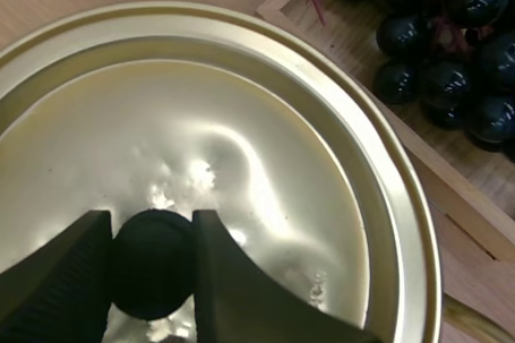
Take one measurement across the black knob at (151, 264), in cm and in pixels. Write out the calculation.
Actual span: about 2.9 cm
Edge pixels: (151, 209), (151, 320)
Apparent span = 320 - 209 = 111 px
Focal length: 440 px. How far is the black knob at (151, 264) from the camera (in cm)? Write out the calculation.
Distance from the camera = focal length * actual span / apparent span = 440 * 2.9 / 111 = 11.5 cm
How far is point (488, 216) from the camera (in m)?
0.184
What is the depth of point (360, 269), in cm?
13.6
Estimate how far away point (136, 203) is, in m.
0.138
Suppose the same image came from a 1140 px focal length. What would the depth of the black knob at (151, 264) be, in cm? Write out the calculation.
Distance from the camera = focal length * actual span / apparent span = 1140 * 2.9 / 111 = 29.8 cm
